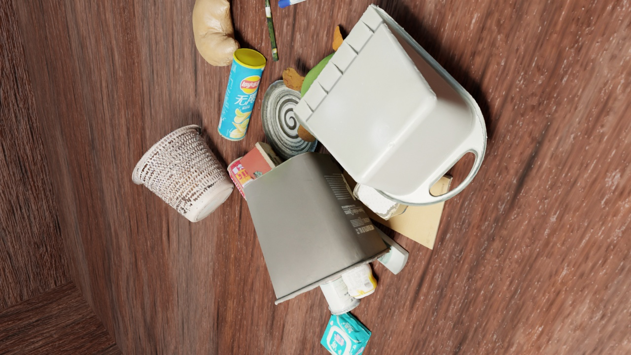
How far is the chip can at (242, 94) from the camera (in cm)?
103.2
